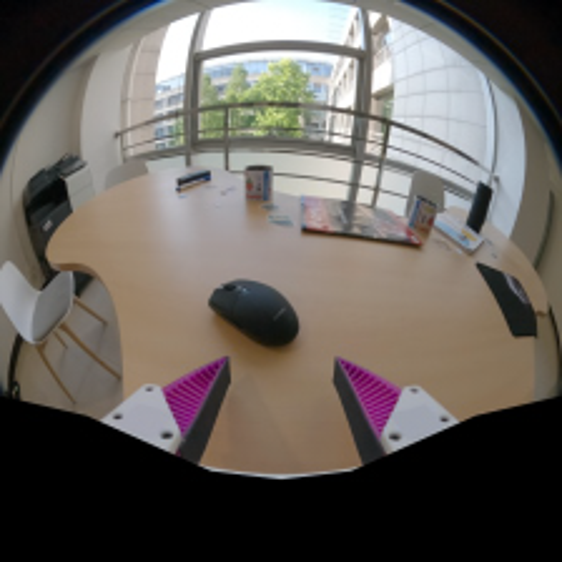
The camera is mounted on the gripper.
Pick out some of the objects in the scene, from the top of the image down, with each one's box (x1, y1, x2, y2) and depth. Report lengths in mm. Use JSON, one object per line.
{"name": "white chair", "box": [105, 161, 148, 188], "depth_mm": 1097}
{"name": "white mug", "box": [243, 166, 273, 201], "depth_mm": 492}
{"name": "white chair", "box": [406, 171, 444, 216], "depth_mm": 1159}
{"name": "white mug", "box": [409, 196, 437, 231], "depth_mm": 446}
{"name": "black computer mouse", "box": [208, 278, 299, 346], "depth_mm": 220}

